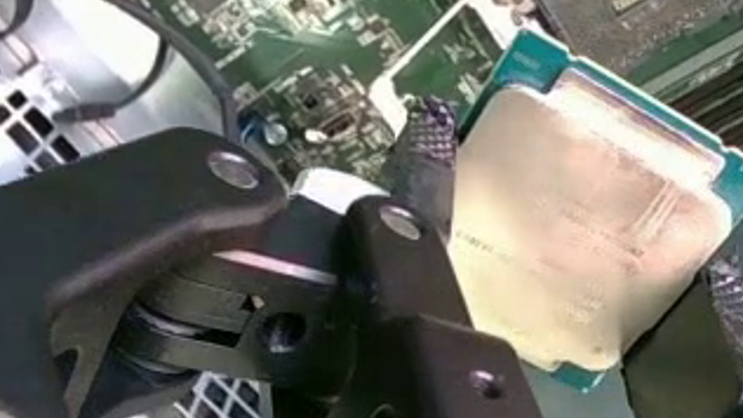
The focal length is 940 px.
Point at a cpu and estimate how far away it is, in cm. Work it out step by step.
Pixel: (610, 219)
Edge pixels: (457, 146), (682, 286)
Size in the image = sqrt((682 - 457)**2 + (286 - 146)**2) = 265 px
Actual size ~ 4.2 cm
Depth = focal length * actual size / size in the image = 940 * 4.2 / 265 = 14.9 cm
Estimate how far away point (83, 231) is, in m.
0.083
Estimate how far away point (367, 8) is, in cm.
31.1
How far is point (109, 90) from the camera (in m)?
0.345
